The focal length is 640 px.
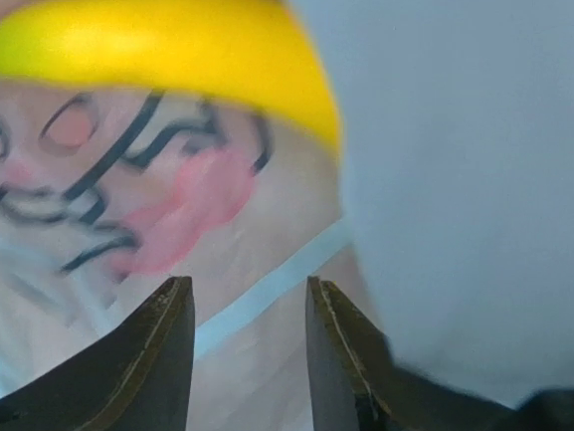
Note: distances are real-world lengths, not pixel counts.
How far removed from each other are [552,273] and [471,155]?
0.194ft

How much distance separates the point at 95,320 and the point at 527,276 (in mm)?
171

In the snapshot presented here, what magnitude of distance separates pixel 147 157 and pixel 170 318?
124 mm

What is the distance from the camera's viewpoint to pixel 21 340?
250 mm

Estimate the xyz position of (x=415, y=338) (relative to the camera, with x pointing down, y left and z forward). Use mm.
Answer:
(50, -51, 260)

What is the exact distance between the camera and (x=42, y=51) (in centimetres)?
20.0

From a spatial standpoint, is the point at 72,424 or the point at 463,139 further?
the point at 463,139

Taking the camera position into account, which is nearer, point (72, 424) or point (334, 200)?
point (72, 424)

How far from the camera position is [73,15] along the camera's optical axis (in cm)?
19.8

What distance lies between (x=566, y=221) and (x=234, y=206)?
126 mm

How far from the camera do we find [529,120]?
236 mm

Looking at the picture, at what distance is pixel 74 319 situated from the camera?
0.250m

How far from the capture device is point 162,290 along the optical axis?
139 millimetres

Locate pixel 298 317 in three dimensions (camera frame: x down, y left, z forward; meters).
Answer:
(0.042, -0.005, 0.266)

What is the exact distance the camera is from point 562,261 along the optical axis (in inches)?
9.97

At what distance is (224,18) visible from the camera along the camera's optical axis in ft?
0.661

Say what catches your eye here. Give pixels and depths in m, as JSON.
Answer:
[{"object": "yellow banana", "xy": [158, 39], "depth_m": 0.199}]

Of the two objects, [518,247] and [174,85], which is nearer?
[174,85]
